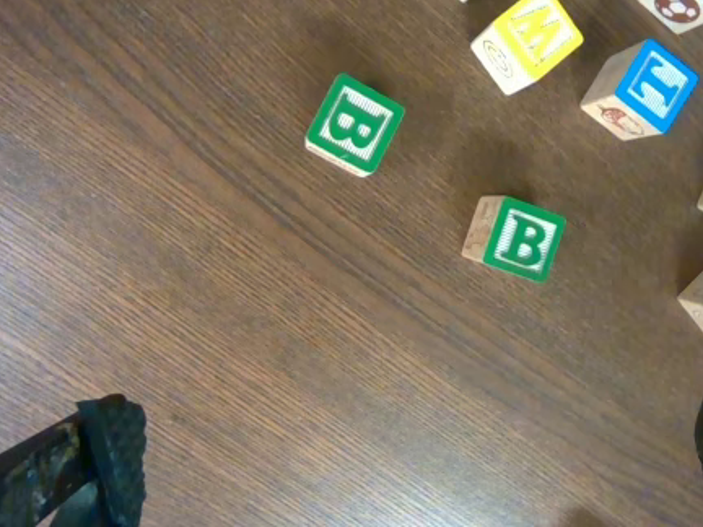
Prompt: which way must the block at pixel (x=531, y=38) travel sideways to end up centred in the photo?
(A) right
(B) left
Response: B

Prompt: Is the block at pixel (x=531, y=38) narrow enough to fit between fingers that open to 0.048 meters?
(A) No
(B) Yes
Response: B

